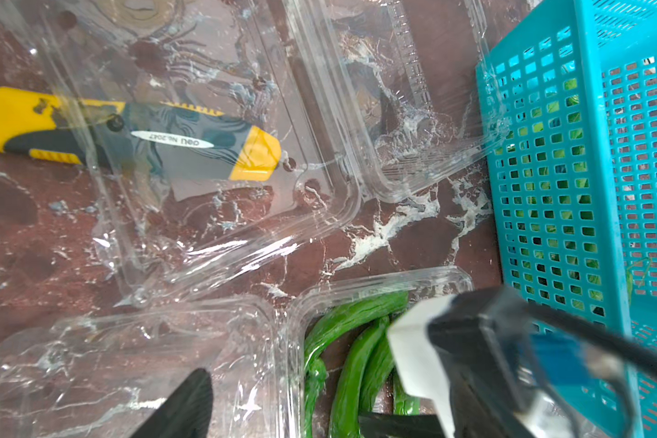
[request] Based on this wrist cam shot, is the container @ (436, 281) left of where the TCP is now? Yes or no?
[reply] No.
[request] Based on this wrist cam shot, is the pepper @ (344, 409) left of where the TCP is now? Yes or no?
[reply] No.
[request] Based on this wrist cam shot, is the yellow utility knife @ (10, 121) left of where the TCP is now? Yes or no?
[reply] Yes.
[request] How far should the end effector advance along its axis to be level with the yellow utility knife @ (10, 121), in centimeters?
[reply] 7.5cm from the fingertips.
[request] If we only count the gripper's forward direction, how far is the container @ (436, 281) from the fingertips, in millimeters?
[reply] Still 147mm.
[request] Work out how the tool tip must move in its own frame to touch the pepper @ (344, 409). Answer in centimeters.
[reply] Using the gripper's own axes, the move from the fingertips to the pepper @ (344, 409) is 1.0cm to the right, 12.2cm down and 6.6cm forward.
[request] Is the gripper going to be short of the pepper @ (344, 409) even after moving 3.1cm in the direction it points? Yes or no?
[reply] Yes.
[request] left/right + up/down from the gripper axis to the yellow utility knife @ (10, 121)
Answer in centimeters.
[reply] Shift 14.0cm to the left and 5.8cm up.
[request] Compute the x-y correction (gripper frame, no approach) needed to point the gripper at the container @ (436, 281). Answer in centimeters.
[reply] Move the gripper 9.2cm to the right and 8.7cm down.
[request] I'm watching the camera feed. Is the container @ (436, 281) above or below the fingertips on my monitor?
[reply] In the frame, the container @ (436, 281) is above the fingertips.
